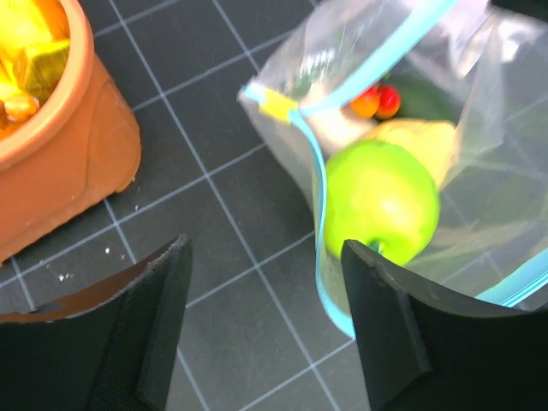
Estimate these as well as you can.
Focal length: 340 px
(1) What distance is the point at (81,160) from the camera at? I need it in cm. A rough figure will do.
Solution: Estimated at 24 centimeters.
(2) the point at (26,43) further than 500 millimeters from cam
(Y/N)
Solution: N
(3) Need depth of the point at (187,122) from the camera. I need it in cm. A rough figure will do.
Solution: Looks like 37 centimeters.
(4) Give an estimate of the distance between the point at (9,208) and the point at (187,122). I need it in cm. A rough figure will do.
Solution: 19 centimeters
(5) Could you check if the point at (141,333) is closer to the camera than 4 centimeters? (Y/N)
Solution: N
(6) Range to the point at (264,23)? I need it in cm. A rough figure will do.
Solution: Estimated at 40 centimeters.
